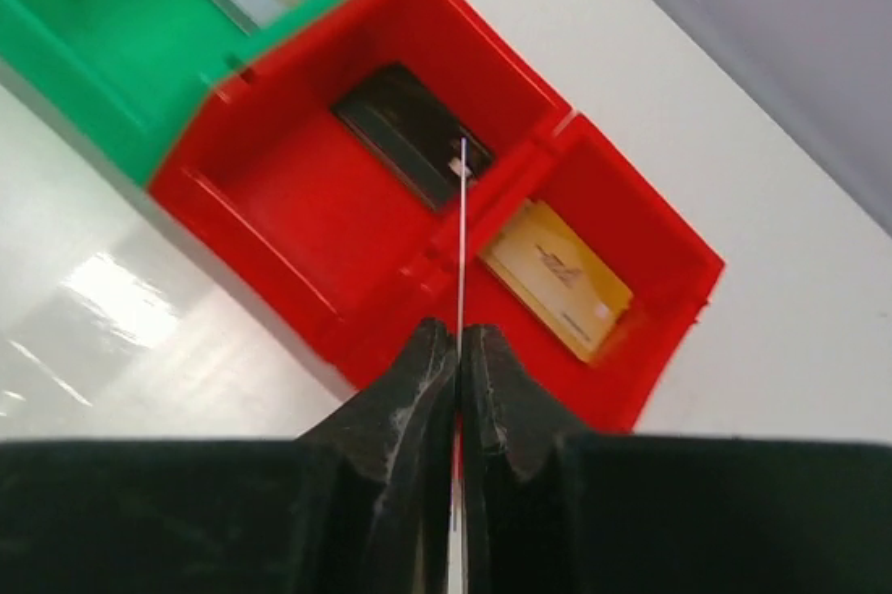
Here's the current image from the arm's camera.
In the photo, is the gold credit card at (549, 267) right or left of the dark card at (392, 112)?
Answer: right
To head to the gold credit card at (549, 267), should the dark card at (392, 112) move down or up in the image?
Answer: down
